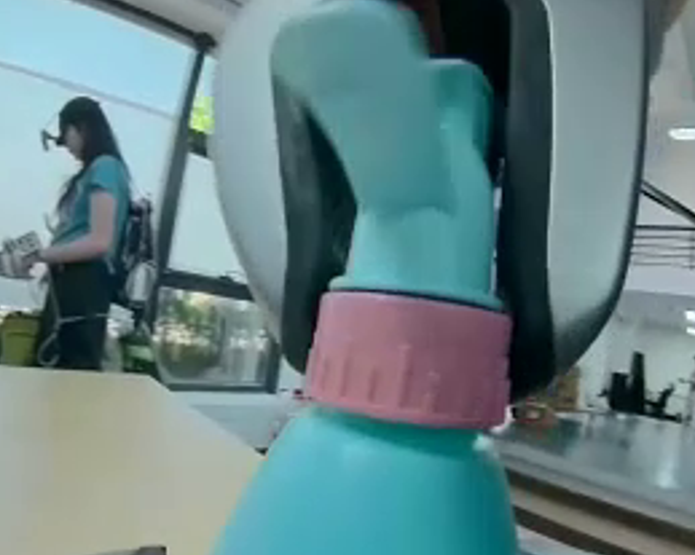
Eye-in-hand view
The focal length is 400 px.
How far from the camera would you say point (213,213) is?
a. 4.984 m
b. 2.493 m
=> b. 2.493 m
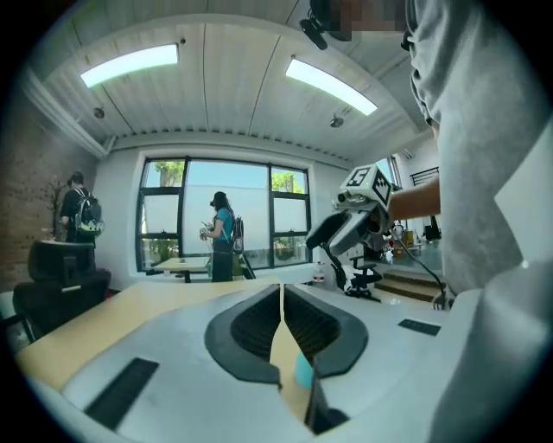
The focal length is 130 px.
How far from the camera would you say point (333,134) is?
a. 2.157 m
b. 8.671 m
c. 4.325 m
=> a. 2.157 m
